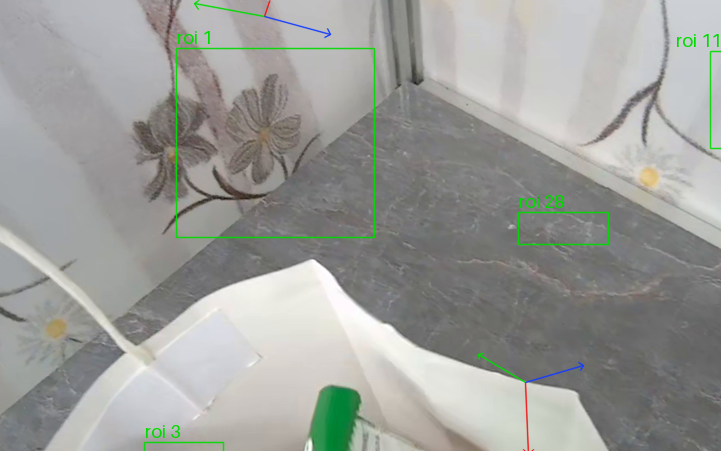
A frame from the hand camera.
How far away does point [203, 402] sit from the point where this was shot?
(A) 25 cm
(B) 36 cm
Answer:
(A)
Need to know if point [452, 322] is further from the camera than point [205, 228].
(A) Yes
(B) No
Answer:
(B)
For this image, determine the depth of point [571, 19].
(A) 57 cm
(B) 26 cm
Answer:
(A)
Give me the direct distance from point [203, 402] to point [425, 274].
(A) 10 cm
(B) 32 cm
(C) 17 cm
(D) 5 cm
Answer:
(B)
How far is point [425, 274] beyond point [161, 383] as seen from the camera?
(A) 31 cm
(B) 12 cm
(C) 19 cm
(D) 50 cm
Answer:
(A)
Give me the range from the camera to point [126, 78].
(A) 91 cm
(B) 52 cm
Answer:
(B)
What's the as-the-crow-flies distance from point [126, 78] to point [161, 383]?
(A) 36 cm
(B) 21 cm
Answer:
(A)
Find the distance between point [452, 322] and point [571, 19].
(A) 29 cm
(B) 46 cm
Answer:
(A)
